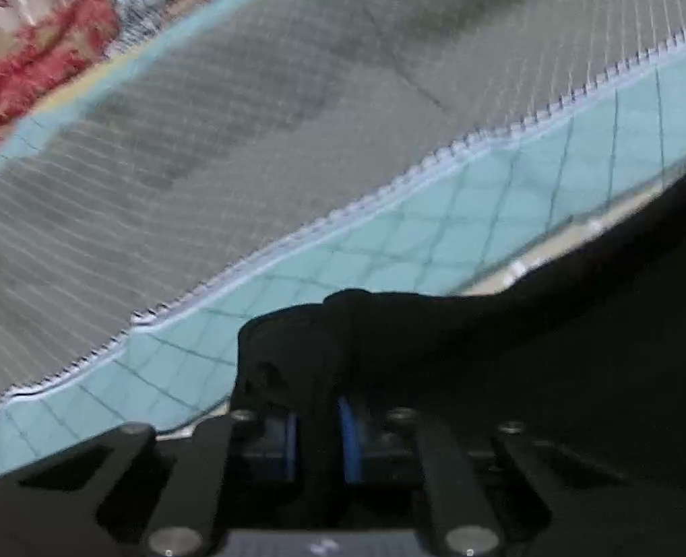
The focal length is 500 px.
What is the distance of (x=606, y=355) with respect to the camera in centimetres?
13.6

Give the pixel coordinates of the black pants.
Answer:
[648,351]

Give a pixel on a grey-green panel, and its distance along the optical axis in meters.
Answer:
(244, 81), 0.344 meters

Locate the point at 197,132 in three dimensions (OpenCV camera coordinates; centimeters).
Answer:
(-10.7, -10.8, 34.9)

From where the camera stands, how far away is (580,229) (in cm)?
17.7

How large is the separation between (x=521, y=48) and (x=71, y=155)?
355mm

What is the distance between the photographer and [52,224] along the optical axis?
35.6 cm

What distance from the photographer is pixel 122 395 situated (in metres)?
0.23

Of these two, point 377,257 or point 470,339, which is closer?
point 470,339

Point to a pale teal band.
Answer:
(419, 243)

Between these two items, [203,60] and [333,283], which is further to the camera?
[203,60]

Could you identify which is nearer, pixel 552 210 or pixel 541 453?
pixel 541 453

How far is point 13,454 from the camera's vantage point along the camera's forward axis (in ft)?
0.80

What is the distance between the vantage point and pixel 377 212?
0.24 metres

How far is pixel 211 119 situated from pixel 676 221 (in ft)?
1.01

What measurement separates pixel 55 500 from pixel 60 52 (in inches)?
28.95

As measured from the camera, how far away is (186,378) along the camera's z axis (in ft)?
0.72

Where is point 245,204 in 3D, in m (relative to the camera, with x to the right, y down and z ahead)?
(-0.059, -0.045, 0.298)

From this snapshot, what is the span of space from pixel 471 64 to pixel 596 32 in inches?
3.48

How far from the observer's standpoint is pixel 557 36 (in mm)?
279
